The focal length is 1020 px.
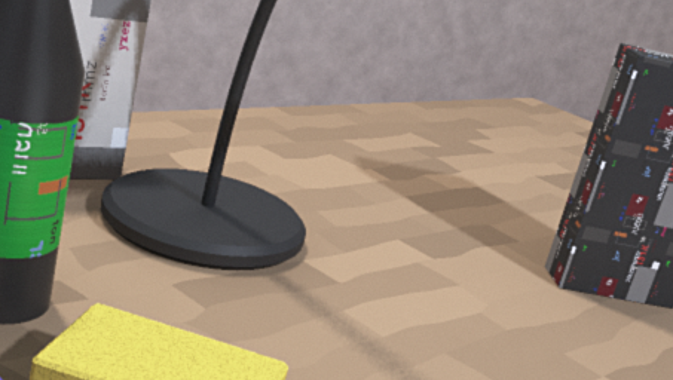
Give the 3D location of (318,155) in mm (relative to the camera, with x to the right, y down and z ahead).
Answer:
(-17, -33, 966)

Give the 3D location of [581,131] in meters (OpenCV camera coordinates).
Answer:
(0.321, -0.077, 1.335)

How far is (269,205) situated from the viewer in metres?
0.758

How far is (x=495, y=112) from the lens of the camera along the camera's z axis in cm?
132.1

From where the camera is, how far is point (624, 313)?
0.770 meters

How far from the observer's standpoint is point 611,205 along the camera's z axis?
2.514 ft

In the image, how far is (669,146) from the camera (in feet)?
2.473

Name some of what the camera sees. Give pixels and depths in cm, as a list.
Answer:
- bottle (17, 120): 50.6 cm
- box (649, 175): 76.1 cm

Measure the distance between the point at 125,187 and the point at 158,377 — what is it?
284 mm

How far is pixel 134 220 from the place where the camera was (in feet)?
2.216

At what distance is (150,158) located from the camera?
0.848m

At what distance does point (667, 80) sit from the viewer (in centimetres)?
73.6
